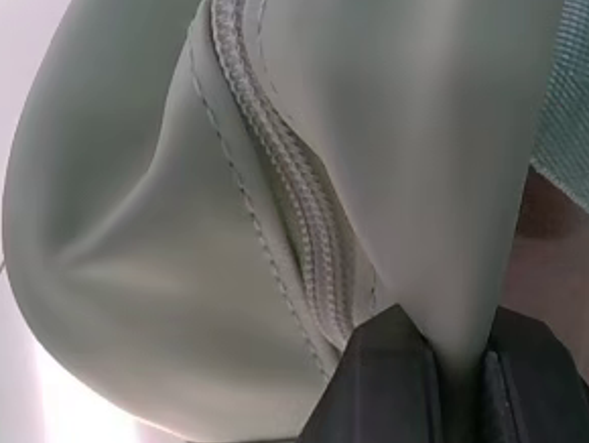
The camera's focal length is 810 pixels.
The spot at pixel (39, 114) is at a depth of 13.1 cm.
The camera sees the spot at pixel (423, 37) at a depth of 8.0 cm.
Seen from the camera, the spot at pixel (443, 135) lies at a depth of 7.8 cm.
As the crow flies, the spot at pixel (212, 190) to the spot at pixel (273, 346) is 2.9 cm.
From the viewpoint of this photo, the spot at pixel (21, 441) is 27.3 cm away.
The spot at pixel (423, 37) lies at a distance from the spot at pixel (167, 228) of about 4.7 cm.
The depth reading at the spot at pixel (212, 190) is 10.5 cm.
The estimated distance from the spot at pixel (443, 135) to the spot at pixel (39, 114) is 7.6 cm.
